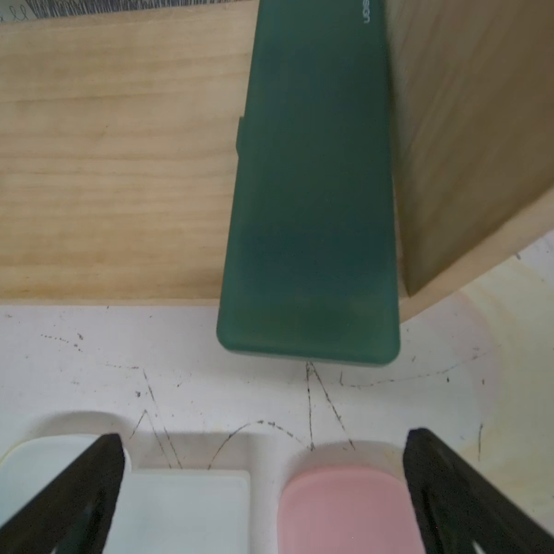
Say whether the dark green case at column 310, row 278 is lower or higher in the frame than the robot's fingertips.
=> Higher
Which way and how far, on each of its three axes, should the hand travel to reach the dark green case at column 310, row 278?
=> Right by 19 millimetres, up by 30 millimetres, forward by 47 millimetres
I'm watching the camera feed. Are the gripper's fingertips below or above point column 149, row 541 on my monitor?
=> Above
